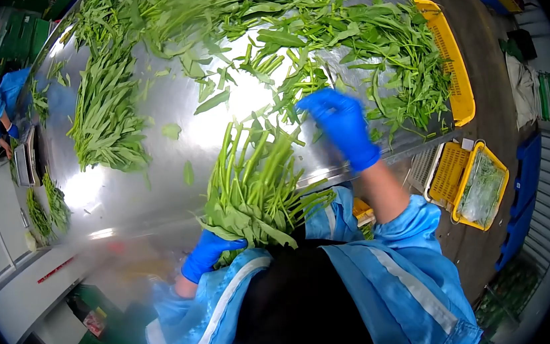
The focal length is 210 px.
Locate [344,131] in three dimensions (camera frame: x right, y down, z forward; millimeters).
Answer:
(100, -57, 281)

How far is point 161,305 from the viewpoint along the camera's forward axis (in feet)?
0.933

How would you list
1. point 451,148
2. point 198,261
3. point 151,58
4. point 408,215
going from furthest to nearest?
point 451,148, point 151,58, point 198,261, point 408,215

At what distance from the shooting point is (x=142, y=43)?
1.385 ft

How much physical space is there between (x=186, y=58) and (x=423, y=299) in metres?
0.639

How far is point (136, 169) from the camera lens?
0.502 meters

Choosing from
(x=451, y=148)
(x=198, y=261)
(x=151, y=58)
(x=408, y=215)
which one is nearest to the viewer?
(x=408, y=215)

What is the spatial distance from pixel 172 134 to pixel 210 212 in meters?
0.282

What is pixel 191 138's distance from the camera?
482 millimetres

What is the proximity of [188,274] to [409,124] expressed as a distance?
62.8 centimetres

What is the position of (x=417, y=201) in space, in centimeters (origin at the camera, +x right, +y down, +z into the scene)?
(24.0, 5.3, 28.3)

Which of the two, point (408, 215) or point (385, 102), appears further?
point (385, 102)

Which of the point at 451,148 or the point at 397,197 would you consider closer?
the point at 397,197

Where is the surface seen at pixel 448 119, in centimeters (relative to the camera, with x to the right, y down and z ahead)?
(53.8, -15.4, 44.5)

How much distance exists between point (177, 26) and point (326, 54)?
39.7 centimetres

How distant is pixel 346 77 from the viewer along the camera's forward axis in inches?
17.44

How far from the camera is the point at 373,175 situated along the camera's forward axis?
287 mm

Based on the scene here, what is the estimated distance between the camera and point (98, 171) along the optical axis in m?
0.535

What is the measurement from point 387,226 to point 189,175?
47.1 cm

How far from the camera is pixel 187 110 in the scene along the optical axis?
46.5 cm

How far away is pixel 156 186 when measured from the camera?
0.523 m

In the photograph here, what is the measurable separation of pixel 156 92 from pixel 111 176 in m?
0.327

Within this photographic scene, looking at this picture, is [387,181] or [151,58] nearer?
[387,181]
